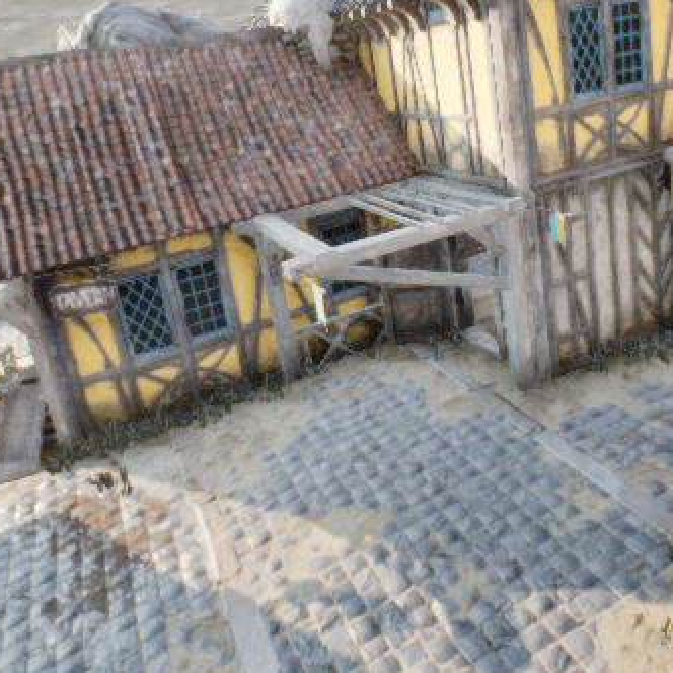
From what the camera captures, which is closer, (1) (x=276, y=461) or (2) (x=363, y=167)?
(1) (x=276, y=461)

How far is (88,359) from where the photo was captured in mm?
10287

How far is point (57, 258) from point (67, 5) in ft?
265

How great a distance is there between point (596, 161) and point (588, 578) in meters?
5.46

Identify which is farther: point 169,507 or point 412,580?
point 169,507

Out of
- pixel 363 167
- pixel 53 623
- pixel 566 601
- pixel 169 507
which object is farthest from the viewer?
pixel 363 167

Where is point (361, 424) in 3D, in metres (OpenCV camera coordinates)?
(0.40, 1.18, 9.76)

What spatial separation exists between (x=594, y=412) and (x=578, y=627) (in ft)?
11.1

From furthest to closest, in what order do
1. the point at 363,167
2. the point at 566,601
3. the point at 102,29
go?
the point at 102,29, the point at 363,167, the point at 566,601

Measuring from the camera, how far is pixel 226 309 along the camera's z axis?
10.8 meters

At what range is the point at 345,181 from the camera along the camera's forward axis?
10.5 meters

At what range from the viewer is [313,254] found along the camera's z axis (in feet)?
25.1

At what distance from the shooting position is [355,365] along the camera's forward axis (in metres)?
11.4

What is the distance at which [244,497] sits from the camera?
8816 mm

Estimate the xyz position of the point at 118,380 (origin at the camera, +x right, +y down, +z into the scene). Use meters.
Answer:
(-3.26, 0.55, 10.54)

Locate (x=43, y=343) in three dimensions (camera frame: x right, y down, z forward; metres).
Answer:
(-4.10, -0.01, 9.81)

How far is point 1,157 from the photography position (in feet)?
31.5

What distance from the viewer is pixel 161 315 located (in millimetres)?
10445

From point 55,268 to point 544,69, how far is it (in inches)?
292

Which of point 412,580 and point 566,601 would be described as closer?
point 566,601

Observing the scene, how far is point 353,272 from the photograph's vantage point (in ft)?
26.4

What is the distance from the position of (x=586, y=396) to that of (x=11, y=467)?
8314mm

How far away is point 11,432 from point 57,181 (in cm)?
389
